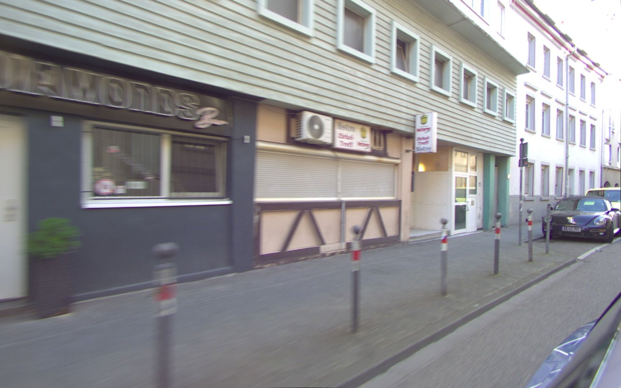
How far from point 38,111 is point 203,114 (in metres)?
2.01

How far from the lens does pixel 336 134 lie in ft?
22.5

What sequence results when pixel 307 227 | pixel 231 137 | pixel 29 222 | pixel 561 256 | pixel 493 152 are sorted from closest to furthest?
pixel 29 222, pixel 231 137, pixel 307 227, pixel 561 256, pixel 493 152

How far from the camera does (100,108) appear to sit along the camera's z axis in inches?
159

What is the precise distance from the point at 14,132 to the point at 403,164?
7844mm

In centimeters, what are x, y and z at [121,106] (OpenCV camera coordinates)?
(-243, -105, 421)

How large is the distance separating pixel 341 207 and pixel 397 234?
2.34 metres

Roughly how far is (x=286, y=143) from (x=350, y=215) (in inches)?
94.1

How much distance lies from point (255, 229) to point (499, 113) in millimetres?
11220

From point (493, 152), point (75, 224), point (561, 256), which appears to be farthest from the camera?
point (493, 152)

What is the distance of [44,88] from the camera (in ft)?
12.1

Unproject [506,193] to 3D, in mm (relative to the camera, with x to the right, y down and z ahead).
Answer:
(8621, 123, 13829)

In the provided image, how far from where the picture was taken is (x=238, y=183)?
5418mm

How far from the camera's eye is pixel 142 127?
445 cm

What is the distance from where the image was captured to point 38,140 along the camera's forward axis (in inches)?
147

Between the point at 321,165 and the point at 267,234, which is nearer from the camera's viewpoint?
the point at 267,234

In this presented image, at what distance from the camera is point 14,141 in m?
3.78

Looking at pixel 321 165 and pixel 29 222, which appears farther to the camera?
pixel 321 165

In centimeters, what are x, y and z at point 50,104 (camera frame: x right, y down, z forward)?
(-301, -97, 377)

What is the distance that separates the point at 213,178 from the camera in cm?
526

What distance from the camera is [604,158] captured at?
75.4ft

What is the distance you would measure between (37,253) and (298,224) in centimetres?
397

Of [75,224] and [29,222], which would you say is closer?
[29,222]
